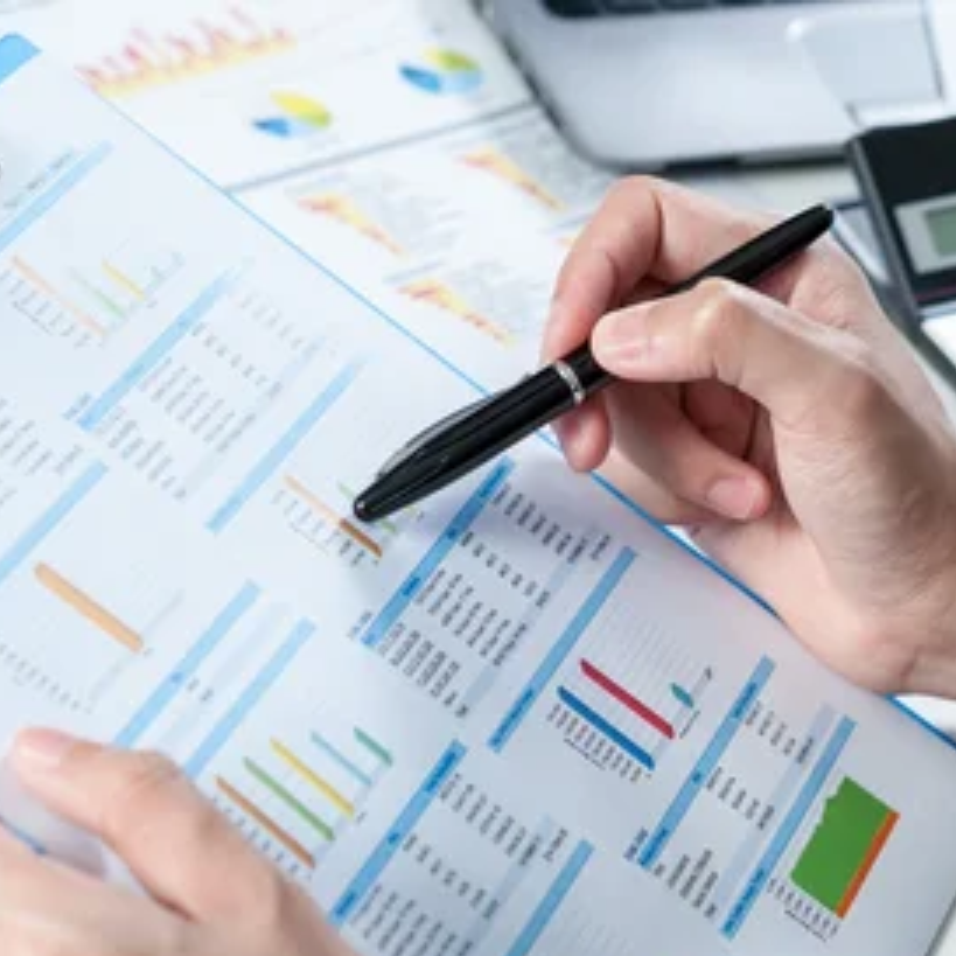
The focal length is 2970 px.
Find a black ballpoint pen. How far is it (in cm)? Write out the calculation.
Location: (551, 386)
Edge pixels: (355, 516), (831, 211)
Size in the image = √((831 - 355)² + (516 - 211)²) = 565 px
True size ≈ 14.7 cm
Distance = focal length × true size / size in the image = 2970 × 14.7 / 565 = 77.3 cm
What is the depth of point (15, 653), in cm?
70.0
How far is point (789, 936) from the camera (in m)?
0.756
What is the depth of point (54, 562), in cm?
71.5
